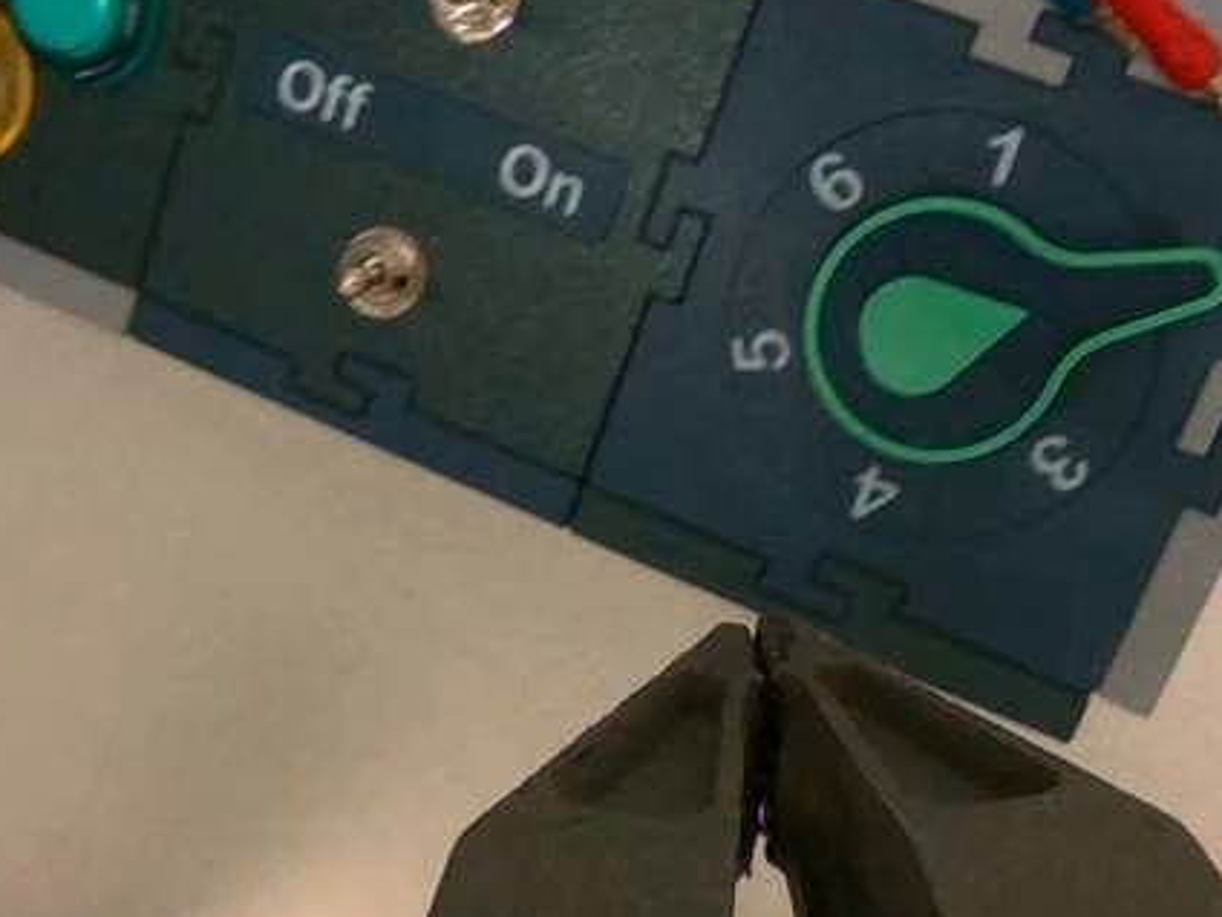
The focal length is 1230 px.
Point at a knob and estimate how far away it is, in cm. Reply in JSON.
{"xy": [946, 338], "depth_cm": 18.9}
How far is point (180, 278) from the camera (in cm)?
23.9
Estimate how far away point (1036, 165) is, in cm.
20.2
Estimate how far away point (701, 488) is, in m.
0.221
